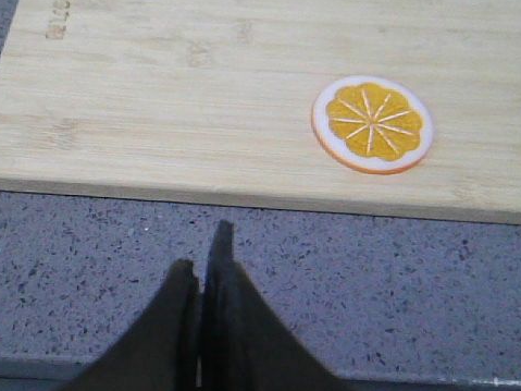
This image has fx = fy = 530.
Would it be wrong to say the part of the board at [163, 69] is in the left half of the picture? no
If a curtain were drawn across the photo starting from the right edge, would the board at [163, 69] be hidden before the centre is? no
